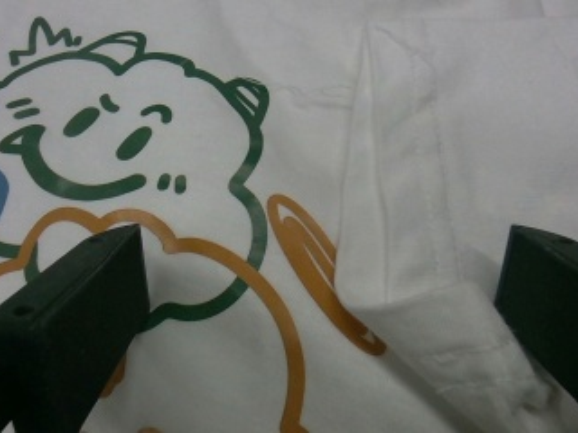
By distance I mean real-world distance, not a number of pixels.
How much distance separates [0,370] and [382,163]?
3.73 inches

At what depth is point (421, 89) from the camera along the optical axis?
0.127m

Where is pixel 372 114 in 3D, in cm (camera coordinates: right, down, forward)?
(2.6, -3.2, 12.2)

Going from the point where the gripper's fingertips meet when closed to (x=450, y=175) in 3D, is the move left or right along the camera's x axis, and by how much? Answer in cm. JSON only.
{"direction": "right", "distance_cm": 3.7}

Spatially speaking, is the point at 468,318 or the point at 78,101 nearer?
the point at 468,318

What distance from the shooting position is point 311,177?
0.117 meters

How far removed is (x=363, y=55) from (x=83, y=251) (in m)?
0.114

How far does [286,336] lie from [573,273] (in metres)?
0.060

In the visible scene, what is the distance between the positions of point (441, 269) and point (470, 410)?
0.100ft

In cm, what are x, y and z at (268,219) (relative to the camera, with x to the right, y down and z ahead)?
(-0.6, 0.1, 10.9)

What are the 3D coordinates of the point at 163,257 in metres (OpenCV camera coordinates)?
(-0.034, 0.011, 0.105)

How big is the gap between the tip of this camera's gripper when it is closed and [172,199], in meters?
0.044

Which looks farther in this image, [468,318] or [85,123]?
[85,123]

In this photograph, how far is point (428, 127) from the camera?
119 millimetres

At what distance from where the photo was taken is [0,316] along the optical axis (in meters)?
0.056

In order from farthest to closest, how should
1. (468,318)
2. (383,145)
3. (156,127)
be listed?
(156,127), (383,145), (468,318)

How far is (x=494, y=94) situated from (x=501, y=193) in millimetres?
41

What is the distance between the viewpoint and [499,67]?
13.7cm

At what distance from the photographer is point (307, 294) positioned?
9.8 centimetres

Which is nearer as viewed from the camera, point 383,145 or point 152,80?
point 383,145

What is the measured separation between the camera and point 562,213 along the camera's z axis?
104 millimetres

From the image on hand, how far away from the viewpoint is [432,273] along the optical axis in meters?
0.094

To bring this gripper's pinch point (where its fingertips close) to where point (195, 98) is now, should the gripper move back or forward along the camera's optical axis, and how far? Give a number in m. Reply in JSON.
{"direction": "forward", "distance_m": 0.030}

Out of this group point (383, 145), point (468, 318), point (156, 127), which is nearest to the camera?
point (468, 318)

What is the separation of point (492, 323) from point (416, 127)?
62 mm

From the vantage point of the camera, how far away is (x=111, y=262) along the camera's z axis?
7.5cm

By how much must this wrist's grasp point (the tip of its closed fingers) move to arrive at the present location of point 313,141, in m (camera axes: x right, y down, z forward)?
(0.000, -0.030, 0.012)
